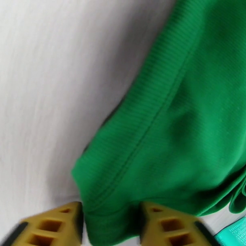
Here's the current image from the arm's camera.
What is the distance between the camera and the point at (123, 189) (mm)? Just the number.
79
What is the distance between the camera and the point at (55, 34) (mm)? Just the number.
53
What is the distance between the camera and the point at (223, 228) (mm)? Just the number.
308
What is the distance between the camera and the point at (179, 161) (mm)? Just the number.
83
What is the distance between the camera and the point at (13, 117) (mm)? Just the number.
63
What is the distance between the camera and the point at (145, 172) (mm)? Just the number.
83
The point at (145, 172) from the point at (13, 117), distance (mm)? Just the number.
68
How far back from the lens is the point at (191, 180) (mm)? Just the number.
94
